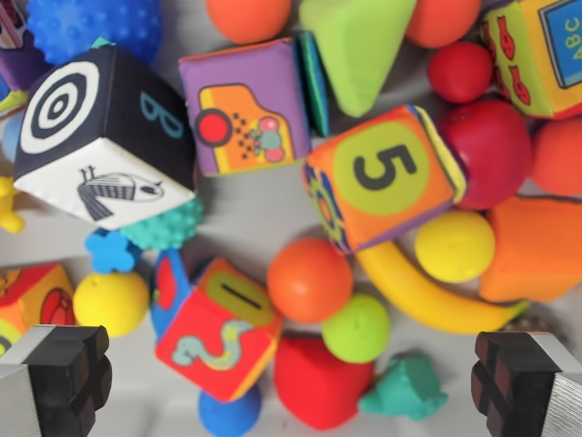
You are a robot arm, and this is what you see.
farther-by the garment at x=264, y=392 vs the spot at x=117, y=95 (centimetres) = not visible
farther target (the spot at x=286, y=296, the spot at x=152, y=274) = spot at x=152, y=274
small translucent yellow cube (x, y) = not in frame
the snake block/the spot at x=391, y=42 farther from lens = snake block
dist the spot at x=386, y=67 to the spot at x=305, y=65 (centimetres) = 5
